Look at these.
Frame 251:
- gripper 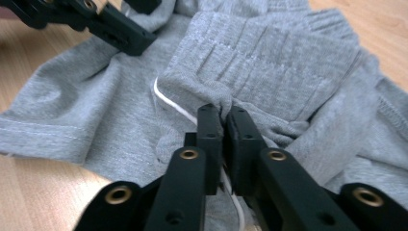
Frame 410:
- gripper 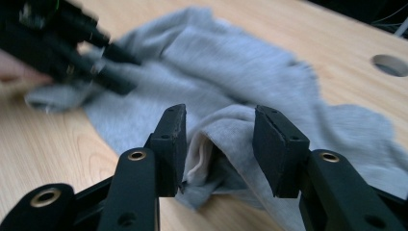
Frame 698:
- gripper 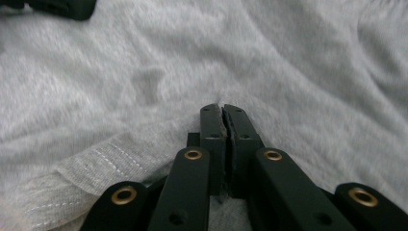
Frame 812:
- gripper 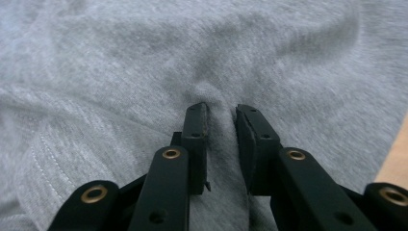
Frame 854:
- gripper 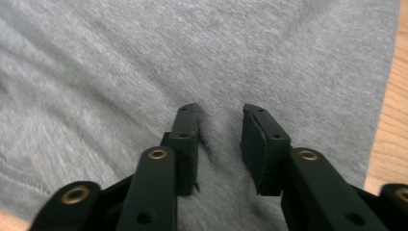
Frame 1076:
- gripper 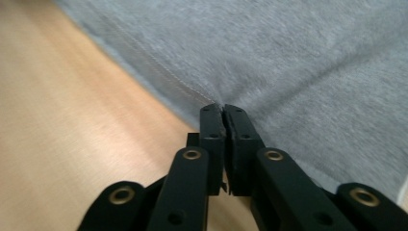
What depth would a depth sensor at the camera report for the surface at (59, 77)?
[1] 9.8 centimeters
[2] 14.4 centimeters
[2] 14.4 centimeters
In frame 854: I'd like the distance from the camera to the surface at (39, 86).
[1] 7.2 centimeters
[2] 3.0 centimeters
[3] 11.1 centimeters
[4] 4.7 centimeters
[3] 11.1 centimeters
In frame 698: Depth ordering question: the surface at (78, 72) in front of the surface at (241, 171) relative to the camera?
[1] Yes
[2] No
[2] No
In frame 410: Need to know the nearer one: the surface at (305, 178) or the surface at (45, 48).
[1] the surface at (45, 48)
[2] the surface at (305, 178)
[2] the surface at (305, 178)
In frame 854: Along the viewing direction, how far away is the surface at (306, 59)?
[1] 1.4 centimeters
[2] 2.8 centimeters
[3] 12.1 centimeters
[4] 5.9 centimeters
[3] 12.1 centimeters
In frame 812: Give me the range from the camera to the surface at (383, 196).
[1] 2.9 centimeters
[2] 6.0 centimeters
[2] 6.0 centimeters
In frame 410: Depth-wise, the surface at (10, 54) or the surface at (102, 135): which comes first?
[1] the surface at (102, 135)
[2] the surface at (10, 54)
[2] the surface at (10, 54)
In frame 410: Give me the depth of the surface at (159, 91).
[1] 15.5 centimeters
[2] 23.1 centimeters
[2] 23.1 centimeters
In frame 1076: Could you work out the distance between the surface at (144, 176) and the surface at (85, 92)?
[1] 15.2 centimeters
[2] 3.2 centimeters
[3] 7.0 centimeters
[3] 7.0 centimeters
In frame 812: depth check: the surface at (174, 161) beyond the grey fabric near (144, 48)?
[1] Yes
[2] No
[2] No
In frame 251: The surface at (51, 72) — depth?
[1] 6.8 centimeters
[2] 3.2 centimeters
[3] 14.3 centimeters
[3] 14.3 centimeters
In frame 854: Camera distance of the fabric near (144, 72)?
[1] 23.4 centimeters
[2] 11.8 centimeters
[2] 11.8 centimeters
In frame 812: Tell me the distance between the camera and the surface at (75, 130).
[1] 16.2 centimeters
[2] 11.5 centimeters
[2] 11.5 centimeters
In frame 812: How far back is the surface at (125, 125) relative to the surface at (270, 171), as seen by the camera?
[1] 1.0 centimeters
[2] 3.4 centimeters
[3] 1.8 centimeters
[2] 3.4 centimeters
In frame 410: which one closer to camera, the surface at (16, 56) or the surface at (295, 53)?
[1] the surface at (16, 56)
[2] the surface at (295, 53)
[1] the surface at (16, 56)
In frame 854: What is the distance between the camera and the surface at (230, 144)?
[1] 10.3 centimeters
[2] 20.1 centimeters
[1] 10.3 centimeters
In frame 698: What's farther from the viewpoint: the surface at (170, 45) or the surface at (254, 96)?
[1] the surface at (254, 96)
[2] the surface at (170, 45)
[2] the surface at (170, 45)
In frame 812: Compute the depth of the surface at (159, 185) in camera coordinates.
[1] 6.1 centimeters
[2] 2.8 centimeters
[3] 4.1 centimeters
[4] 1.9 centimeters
[1] 6.1 centimeters
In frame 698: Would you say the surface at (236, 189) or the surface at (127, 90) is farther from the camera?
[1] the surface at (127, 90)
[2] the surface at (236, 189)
[1] the surface at (127, 90)
